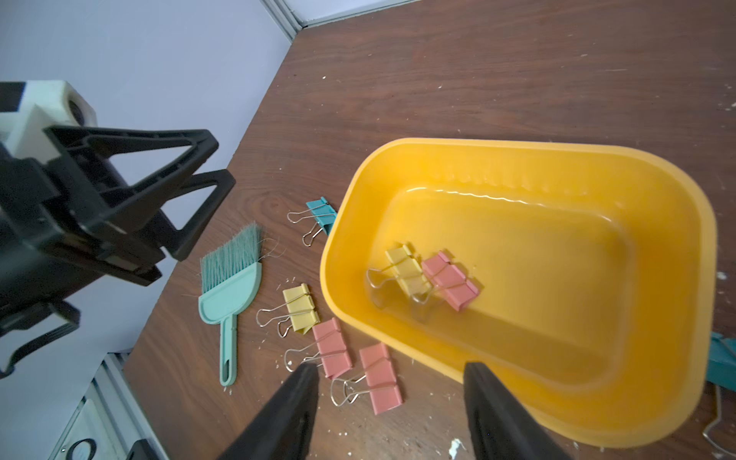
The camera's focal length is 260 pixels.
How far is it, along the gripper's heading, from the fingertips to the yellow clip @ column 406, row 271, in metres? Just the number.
0.152
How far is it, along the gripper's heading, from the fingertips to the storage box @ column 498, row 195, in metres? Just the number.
0.182
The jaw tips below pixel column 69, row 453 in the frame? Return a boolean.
False
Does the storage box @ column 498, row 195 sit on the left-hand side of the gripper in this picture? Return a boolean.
False
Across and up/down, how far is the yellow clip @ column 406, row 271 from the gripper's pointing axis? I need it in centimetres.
2.7 right, 6.1 down
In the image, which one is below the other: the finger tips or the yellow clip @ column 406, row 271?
The finger tips
